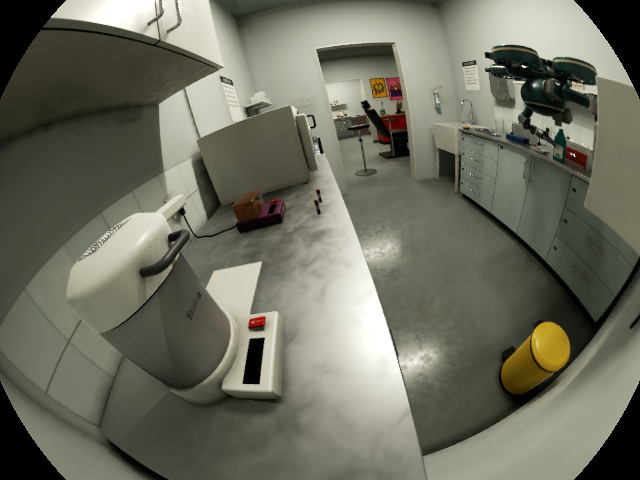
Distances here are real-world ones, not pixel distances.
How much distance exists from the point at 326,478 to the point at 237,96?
2.22m

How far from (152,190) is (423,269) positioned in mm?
1693

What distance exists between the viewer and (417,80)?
6.714ft

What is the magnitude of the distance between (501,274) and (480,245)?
37.6 cm

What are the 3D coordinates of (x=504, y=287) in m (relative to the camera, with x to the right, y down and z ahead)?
(1.327, 0.342, 1.078)

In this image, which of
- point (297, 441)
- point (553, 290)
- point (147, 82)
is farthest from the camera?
point (553, 290)

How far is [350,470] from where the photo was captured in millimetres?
135

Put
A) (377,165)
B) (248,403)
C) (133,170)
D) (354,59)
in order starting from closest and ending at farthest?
(248,403), (133,170), (377,165), (354,59)

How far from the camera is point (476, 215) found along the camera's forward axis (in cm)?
183.1

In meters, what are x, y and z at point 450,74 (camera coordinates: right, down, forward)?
(1.866, -2.366, 1.934)

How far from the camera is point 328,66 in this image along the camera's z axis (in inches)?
177.92

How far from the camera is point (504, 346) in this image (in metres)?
0.77

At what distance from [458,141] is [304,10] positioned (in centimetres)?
252.3

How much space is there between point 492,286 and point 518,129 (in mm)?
1403

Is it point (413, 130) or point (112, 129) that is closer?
point (112, 129)

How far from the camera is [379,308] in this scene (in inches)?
13.08

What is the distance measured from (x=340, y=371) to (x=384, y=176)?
3.38m

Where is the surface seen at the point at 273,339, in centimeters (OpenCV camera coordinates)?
(-6.8, 14.6, 28.1)

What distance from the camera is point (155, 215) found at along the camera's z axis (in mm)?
198

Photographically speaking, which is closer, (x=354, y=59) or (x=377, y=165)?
(x=377, y=165)

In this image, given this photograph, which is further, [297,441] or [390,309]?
[390,309]

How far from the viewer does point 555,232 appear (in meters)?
0.84

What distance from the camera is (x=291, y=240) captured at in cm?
57.3
